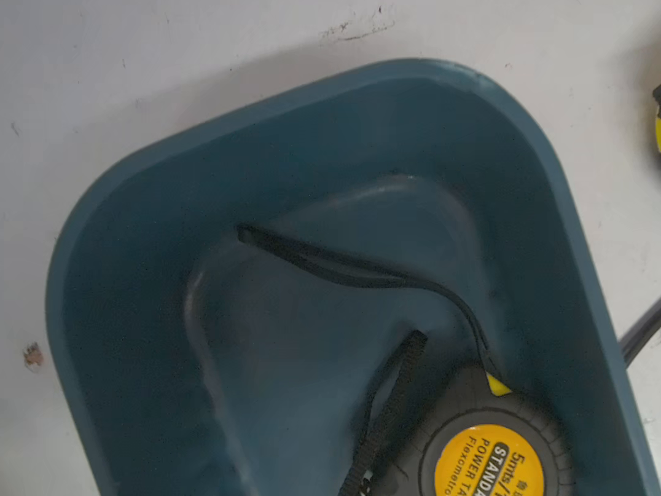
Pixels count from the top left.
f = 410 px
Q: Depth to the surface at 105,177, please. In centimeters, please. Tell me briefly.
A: Measured from the camera, the surface at 105,177 is 13.1 centimeters away.
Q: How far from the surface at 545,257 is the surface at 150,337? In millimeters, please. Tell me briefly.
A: Straight-line distance, the surface at 150,337 to the surface at 545,257: 155 millimeters.
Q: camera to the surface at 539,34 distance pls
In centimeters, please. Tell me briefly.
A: The z-distance from the camera to the surface at 539,34 is 19.9 centimeters.
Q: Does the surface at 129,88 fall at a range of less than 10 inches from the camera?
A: Yes.
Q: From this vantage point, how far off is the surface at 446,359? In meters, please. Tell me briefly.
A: The surface at 446,359 has a depth from the camera of 0.178 meters.
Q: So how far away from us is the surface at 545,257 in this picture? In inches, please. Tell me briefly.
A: The range from the camera to the surface at 545,257 is 5.5 inches.
